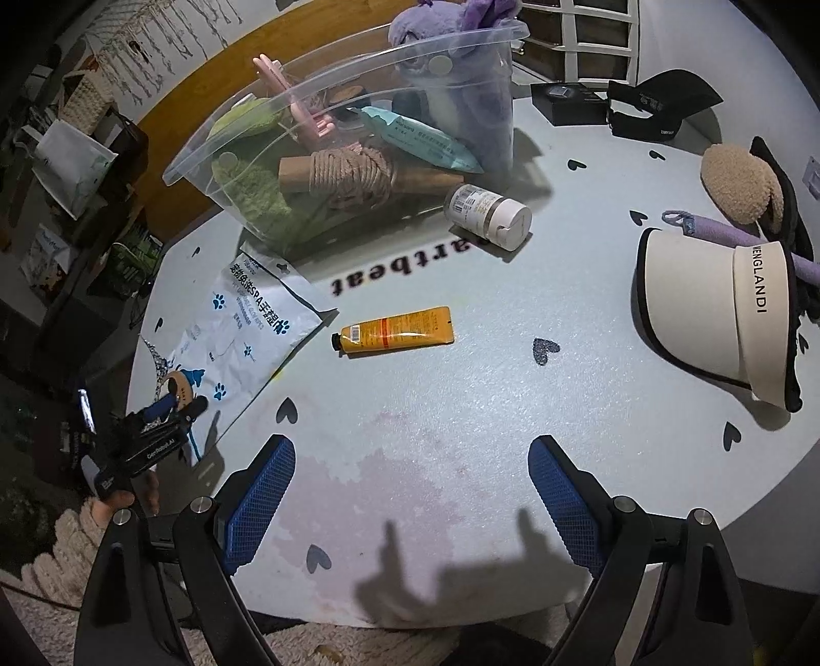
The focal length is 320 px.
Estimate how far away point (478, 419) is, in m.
0.25
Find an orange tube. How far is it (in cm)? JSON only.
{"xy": [428, 327], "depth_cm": 28.2}
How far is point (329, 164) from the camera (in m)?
0.27
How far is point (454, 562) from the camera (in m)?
0.21
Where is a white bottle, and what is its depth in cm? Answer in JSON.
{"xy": [496, 218], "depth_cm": 26.5}
